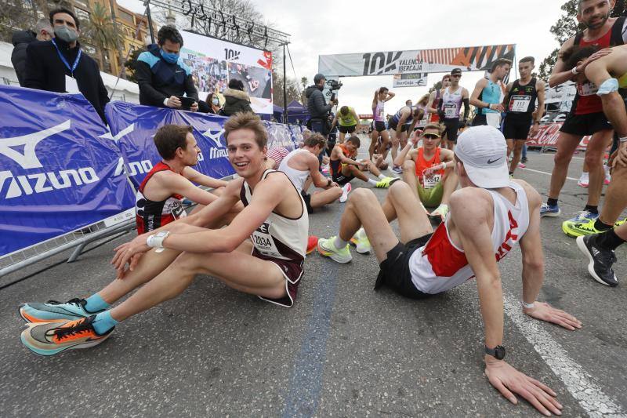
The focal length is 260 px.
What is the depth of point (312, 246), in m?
2.67
